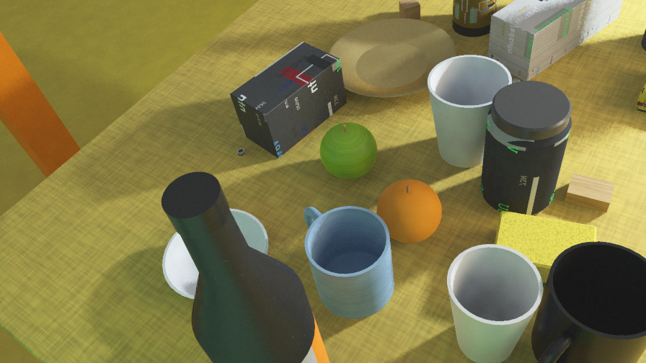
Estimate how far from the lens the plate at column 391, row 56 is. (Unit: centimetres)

80.4 cm

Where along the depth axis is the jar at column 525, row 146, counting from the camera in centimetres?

51.4 cm

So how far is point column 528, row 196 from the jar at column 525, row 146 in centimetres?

7.3 cm

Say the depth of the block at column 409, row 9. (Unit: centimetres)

84.4 cm

